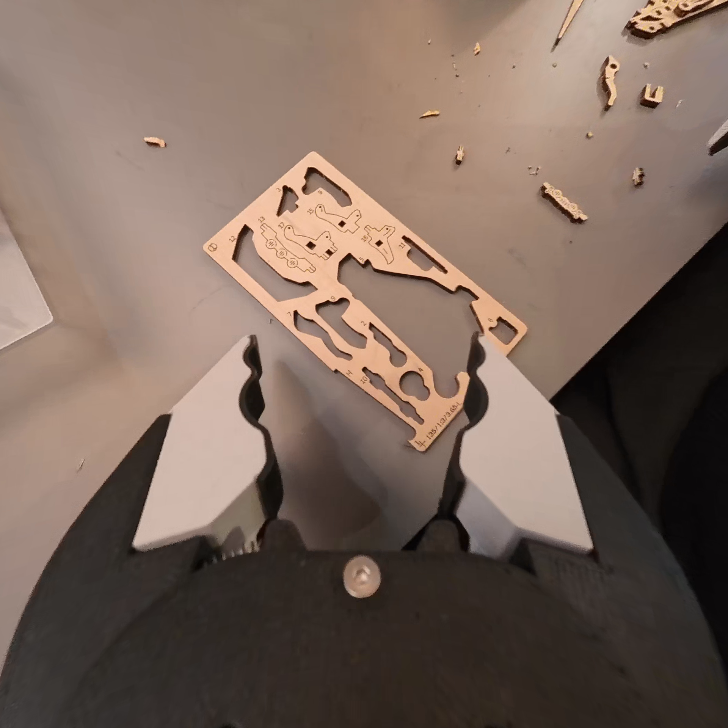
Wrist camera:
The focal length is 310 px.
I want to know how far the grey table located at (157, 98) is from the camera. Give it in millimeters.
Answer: around 197 millimeters
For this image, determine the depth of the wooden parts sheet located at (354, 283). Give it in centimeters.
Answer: around 17.5 centimeters
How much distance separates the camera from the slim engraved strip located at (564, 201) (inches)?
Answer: around 7.2 inches
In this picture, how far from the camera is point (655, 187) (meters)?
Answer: around 0.189 meters
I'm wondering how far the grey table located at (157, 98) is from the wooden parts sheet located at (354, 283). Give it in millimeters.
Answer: around 180 millimeters
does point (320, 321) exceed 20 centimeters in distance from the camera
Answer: no
